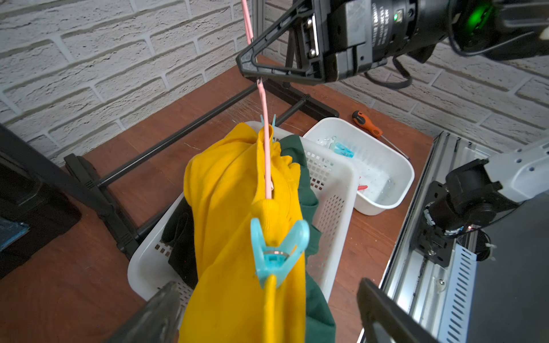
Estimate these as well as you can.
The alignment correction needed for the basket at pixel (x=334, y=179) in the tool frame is 136mm to the right and 100mm down.
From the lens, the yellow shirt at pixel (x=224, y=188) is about 268mm away.
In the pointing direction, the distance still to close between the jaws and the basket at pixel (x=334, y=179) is 299mm.
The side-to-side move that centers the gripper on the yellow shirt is 64mm to the left.
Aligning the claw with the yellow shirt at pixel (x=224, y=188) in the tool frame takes 64mm to the left and 47mm down.
